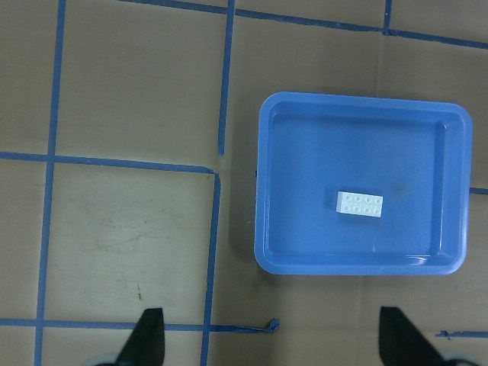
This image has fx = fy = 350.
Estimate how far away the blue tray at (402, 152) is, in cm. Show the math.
Real span ≈ 33.2 cm
Edges: (257, 182), (468, 190)
Apparent span = √((468 - 257)² + (190 - 182)²) = 211 px
Distance from the camera = focal length · real span / apparent span = 350 · 33.2 / 211 = 55.1 cm
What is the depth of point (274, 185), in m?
0.544
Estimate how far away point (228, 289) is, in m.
0.540
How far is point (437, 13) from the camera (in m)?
0.569
